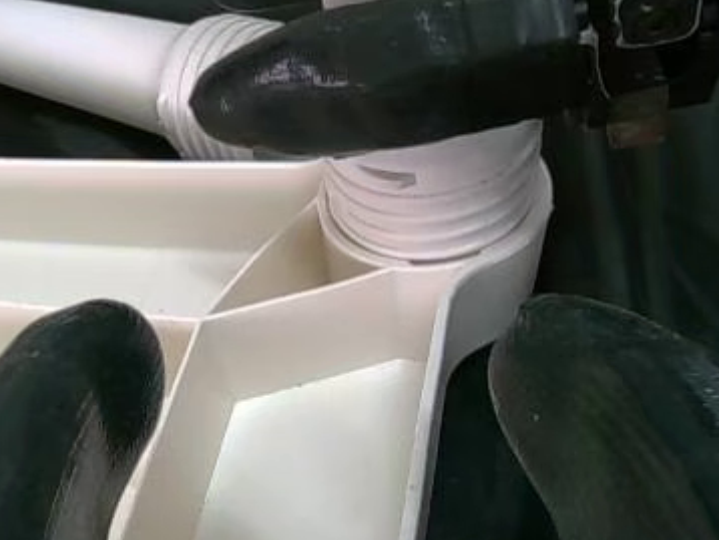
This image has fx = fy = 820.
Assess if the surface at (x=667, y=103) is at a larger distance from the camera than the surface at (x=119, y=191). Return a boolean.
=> False
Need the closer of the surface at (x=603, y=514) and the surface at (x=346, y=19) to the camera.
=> I'd say the surface at (x=603, y=514).
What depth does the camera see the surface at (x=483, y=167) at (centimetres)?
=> Depth: 17.4 cm.
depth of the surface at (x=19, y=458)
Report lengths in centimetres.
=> The depth is 6.3 cm.
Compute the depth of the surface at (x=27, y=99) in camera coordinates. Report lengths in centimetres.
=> Its depth is about 30.7 cm.
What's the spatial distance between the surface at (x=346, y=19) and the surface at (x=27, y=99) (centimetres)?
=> They're about 20.9 cm apart.
